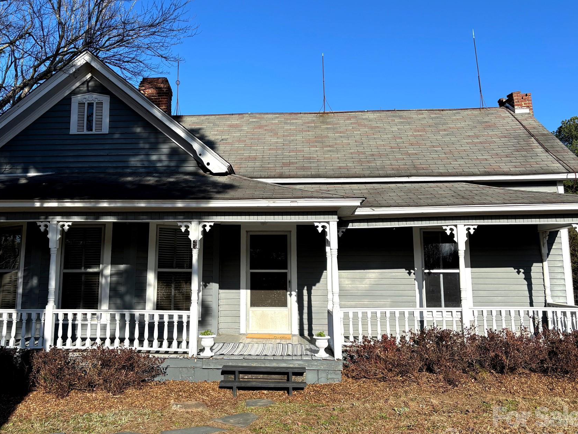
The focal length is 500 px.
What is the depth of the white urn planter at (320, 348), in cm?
843.0
